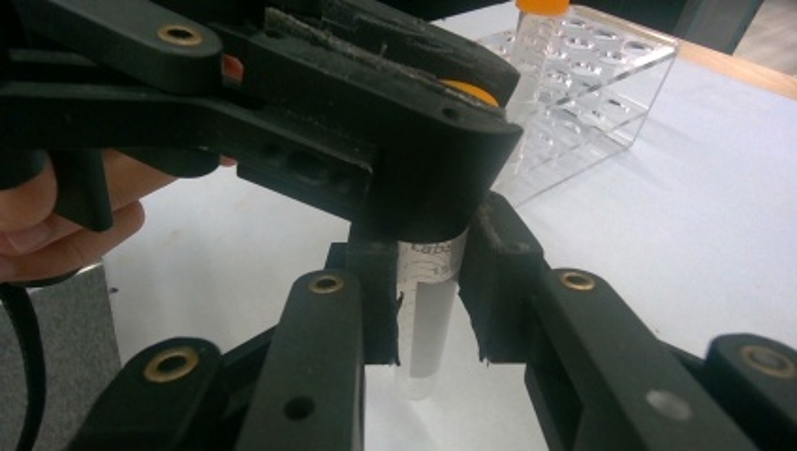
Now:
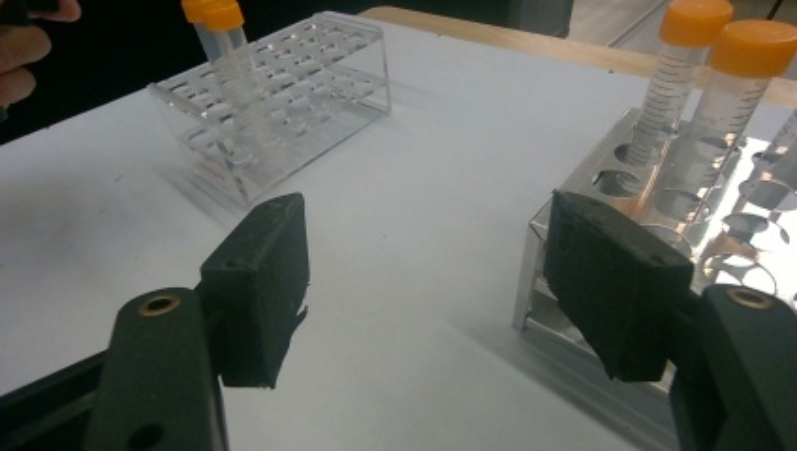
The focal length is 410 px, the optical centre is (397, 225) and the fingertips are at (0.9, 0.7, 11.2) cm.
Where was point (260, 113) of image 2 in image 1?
[523, 127]
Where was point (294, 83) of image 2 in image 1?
[568, 99]
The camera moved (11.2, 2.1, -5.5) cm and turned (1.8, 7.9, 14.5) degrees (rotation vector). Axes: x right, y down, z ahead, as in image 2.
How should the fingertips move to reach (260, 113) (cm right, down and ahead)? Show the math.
In image 1: (523, 127)
Lens distortion: small
Without the rotation = (523, 127) rotated by (-1.8, -7.9, -14.5) degrees = (438, 123)
Disparity in x = 438 - 260 = 178 px
Pixels from centre = 438 - 397 = 41 px
Depth = (focal length * move right - pixels from centre * move ahead) / disparity = (410 * 11.2 - 41 * (-5.5)) / 178 = (4592 - (-225.5)) / 178 = 4817.5 / 178 = 27.1 cm
Right of the camera = (x - centre x) * depth / focal length = (260 - 397) * 27.1 / 410 = -9.1 cm
Down from the camera = (y - centre y) * depth / focal length = (113 - 225) * 27.1 / 410 = -7.4 cm
Offset = (right, down, depth) - fingertips = (-9.1, -7.4, 27.1) - (0.9, 0.7, 11.2) = (-10.0, -8.1, 15.9) cm
Between the fingers? no
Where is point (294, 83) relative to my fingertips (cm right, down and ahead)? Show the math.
In image 1: (568, 99)
Lens distortion: small
Without the rotation = (568, 99) rotated by (-1.8, -7.9, -14.5) degrees = (471, 88)
Disparity in x = 471 - 294 = 177 px
Pixels from centre = 471 - 397 = 74 px
Depth = (focal length * move right - pixels from centre * move ahead) / disparity = (410 * 11.2 - 74 * (-5.5)) / 177 = (4592 - (-407)) / 177 = 4999 / 177 = 28.2 cm
Right of the camera = (x - centre x) * depth / focal length = (294 - 397) * 28.2 / 410 = -7.1 cm
Down from the camera = (y - centre y) * depth / focal length = (83 - 225) * 28.2 / 410 = -9.8 cm
Offset = (right, down, depth) - fingertips = (-7.1, -9.8, 28.2) - (0.9, 0.7, 11.2) = (-8.0, -10.5, 17.0) cm
Between the fingers? no
